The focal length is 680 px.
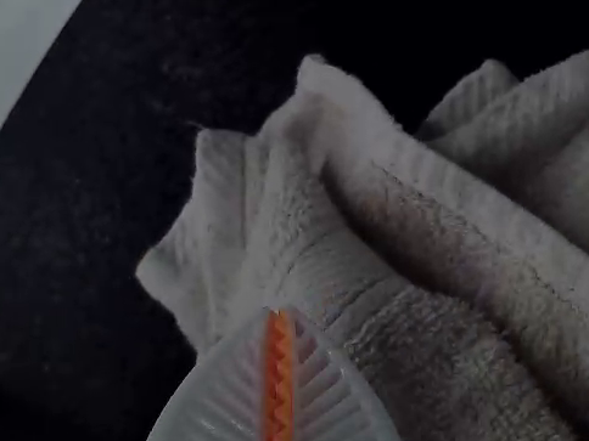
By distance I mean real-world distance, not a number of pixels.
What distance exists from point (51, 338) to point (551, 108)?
0.782ft

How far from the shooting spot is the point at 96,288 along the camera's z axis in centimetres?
28.1

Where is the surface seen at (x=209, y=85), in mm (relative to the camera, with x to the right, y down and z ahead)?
(-34, -55, 270)

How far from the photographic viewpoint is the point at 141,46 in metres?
0.31

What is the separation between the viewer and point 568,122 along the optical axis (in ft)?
0.54

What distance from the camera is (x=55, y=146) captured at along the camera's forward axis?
13.18 inches

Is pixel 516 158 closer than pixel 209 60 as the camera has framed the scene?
Yes

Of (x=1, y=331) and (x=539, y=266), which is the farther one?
(x=1, y=331)

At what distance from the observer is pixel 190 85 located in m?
0.28

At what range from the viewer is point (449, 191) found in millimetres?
159

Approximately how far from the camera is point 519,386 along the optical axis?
13.9 cm

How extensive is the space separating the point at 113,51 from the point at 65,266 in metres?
0.11

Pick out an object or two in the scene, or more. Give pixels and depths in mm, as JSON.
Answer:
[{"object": "towel", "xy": [441, 360], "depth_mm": 148}]

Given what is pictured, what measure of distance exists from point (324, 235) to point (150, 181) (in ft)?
0.42

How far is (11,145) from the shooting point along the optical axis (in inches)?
14.55

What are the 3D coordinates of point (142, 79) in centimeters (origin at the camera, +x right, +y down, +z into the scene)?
(-7.0, -6.6, 30.1)

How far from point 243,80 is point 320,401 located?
17.0cm

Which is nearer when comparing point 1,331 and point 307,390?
point 307,390
